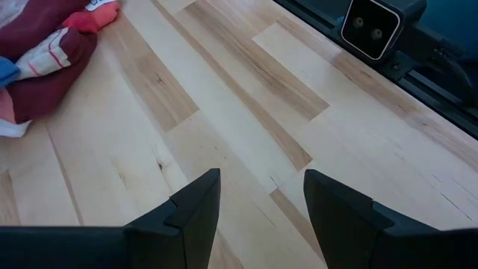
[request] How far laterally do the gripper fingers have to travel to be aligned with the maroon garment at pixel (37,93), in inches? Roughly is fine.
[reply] Left: 8 inches
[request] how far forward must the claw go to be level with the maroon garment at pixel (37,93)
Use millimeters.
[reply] About 137 millimeters
